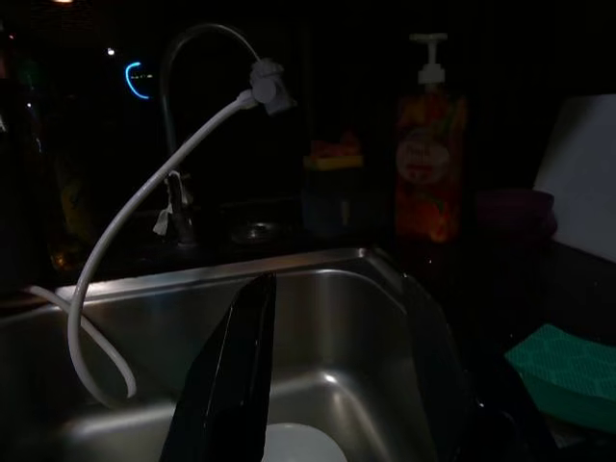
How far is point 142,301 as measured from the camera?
0.499 m

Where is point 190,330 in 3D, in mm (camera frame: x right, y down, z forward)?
(-153, 138, 522)

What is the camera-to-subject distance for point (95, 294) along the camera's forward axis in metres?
0.494

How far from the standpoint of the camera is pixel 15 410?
0.461m

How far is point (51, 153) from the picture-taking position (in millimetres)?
471

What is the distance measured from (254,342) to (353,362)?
49.7 cm

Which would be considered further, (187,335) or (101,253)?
(187,335)

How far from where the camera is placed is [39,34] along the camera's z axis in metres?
0.508

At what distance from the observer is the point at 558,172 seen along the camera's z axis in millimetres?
510

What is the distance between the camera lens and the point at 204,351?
7.6 cm

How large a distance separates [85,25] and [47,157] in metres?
0.190

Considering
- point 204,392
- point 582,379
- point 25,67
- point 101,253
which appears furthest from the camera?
point 25,67

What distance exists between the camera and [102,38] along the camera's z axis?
52.2 centimetres

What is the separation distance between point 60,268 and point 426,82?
529mm

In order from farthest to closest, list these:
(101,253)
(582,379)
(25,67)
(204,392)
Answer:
(25,67) > (101,253) > (582,379) > (204,392)

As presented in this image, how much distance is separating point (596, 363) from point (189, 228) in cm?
46.7

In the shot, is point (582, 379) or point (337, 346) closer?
point (582, 379)

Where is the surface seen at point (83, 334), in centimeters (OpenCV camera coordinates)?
(-27.5, 13.3, 48.4)

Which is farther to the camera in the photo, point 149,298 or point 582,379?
point 149,298

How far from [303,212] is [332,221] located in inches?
2.20

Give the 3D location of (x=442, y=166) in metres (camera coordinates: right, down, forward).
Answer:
(0.175, -0.078, 0.490)

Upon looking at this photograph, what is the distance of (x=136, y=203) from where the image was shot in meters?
0.420

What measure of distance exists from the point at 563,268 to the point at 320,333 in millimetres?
312
